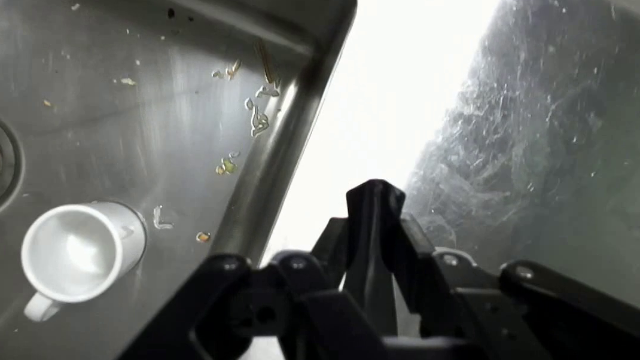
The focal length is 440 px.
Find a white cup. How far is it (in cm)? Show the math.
Pixel: (82, 245)
Endpoints: (26, 274), (140, 222)
Apparent size = √((140 − 26)² + (274 − 222)²) = 125 px
Actual size ≈ 12.5 cm
Distance from the camera = focal length × actual size / apparent size = 440 × 12.5 / 125 = 44.0 cm
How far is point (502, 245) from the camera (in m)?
0.360
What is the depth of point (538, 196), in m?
0.364
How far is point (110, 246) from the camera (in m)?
0.442
